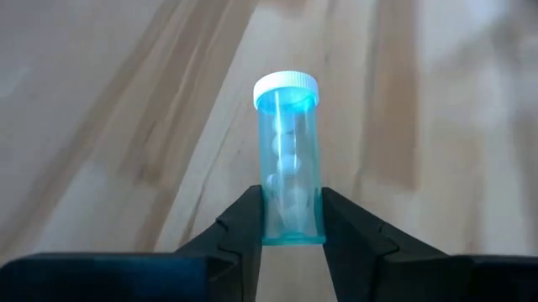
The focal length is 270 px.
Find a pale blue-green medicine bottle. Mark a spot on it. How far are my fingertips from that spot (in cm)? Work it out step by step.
Where the fingertips would meet: pixel (296, 200), depth ≈ 11.0 cm
Pale blue-green medicine bottle: pixel (287, 95), depth ≈ 10.0 cm
Ahead = object depth - fingertip depth = 10.0 - 11.0 = -1.0 cm
Right of the fingertips ≈ -0.4 cm
Down from the fingertips ≈ -4.0 cm
Distance = sqrt(ahead^2 + right^2 + down^2) = sqrt((-1.0)^2 + (-0.4)^2 + (-4.0)^2) = 4.1 cm
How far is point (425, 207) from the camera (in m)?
0.157
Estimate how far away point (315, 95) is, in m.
0.103
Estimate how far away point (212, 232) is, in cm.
6.7
